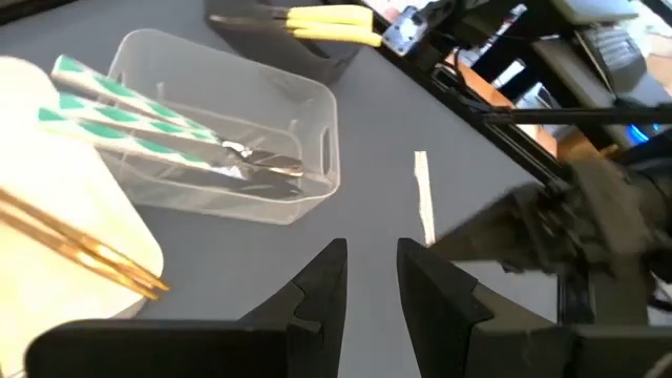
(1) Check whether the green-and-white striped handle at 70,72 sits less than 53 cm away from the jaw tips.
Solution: yep
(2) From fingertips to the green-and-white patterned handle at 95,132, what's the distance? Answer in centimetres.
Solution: About 21.2 cm from the green-and-white patterned handle at 95,132.
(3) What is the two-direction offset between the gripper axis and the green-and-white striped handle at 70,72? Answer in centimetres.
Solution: In the gripper's frame, pointing the fingers straight at the green-and-white striped handle at 70,72 calls for a shift of 18.9 cm left and 5.4 cm up.
